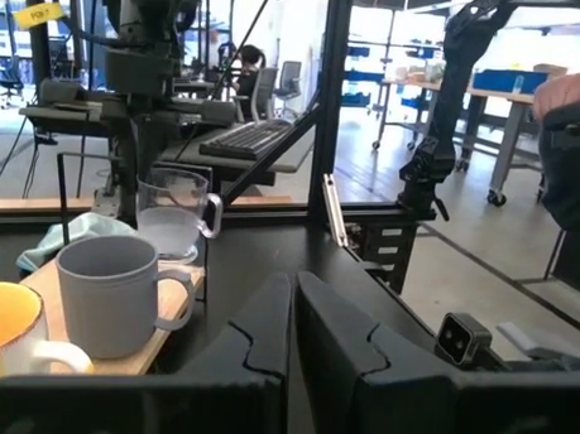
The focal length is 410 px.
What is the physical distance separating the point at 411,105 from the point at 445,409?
502.8cm

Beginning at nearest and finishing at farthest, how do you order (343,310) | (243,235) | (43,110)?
(343,310) → (243,235) → (43,110)

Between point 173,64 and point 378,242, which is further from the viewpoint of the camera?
point 378,242

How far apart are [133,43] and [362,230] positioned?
0.636m

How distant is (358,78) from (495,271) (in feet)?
9.270

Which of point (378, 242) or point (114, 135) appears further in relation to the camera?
point (378, 242)

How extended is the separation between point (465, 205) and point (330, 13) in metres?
3.443

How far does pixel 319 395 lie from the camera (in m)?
0.082

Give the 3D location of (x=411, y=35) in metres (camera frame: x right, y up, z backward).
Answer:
(1.374, 2.075, -4.820)

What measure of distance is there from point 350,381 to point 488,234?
3.473 metres

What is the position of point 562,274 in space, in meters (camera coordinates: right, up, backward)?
(1.641, -0.349, -2.600)

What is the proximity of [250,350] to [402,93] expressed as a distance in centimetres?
505.8

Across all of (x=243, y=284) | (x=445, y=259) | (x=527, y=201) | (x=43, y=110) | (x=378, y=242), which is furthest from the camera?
(x=527, y=201)

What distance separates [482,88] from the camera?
12.361 feet

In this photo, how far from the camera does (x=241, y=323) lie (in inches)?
2.90

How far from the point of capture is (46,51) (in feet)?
3.517

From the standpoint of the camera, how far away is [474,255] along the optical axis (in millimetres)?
2836

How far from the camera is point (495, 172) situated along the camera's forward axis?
369.8 cm

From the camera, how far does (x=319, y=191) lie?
2.715 ft

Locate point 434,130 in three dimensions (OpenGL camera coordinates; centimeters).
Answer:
(28.1, 17.0, -83.4)

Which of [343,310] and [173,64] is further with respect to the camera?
[173,64]

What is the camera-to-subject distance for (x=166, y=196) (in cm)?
40.7

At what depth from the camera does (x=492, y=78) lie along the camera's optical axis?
3.690 m
